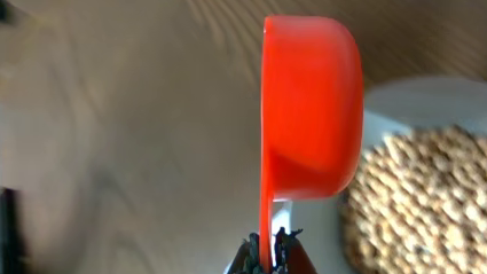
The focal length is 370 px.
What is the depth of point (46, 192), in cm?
50.8
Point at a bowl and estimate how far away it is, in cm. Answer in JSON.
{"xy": [427, 103], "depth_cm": 17.5}
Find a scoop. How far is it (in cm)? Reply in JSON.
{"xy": [311, 61], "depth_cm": 10.4}
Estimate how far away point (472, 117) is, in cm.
17.1
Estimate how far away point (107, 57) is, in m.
0.535
